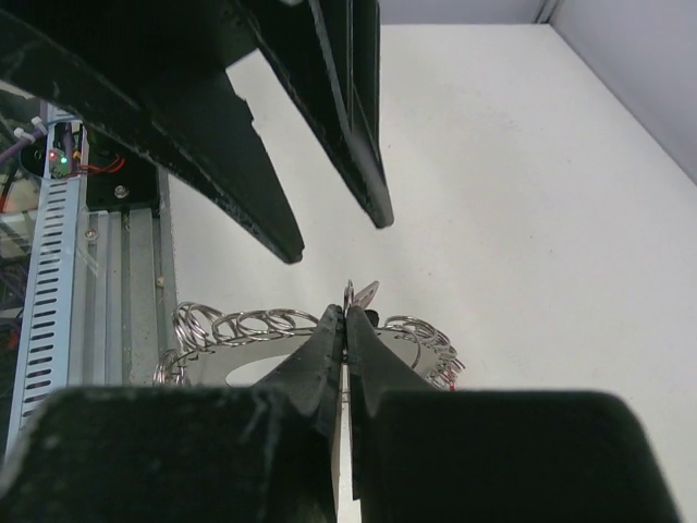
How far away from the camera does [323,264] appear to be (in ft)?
1.436

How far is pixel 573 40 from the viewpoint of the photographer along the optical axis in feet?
2.567

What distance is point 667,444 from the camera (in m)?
0.380

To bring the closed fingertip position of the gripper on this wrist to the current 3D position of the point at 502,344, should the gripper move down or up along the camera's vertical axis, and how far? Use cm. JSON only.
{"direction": "down", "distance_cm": 6.1}

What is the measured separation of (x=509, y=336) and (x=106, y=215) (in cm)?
43.2

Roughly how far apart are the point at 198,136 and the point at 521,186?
1.629ft

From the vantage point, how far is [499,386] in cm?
39.0

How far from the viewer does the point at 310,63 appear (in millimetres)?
103

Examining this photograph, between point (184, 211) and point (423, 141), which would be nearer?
point (184, 211)

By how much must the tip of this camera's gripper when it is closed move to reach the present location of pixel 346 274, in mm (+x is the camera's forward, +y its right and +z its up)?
(285, -2, 8)

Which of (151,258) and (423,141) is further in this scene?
(423,141)

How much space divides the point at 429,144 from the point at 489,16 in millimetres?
437

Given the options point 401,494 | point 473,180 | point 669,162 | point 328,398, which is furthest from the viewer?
point 669,162

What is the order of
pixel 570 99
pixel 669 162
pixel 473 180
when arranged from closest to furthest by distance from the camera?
pixel 473 180
pixel 669 162
pixel 570 99

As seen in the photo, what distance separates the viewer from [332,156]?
12.1 cm

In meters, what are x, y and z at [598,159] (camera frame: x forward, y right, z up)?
(0.593, 0.351, 0.148)

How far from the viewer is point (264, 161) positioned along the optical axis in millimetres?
157

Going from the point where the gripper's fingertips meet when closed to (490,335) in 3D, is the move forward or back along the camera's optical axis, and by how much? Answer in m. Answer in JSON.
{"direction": "forward", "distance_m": 0.269}

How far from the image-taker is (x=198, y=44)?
13.5 cm

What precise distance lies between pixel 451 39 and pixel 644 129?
1.113ft

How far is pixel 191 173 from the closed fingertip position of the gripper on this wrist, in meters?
0.068

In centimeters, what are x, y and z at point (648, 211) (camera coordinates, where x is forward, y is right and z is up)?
(54.8, 39.0, 6.9)

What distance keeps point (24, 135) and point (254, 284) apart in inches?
12.74

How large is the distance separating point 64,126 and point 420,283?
456mm

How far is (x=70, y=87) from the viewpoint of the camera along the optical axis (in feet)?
0.334

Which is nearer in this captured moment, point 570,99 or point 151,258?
point 151,258

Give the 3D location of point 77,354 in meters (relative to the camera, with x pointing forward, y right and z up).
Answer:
(0.360, -0.234, -0.077)
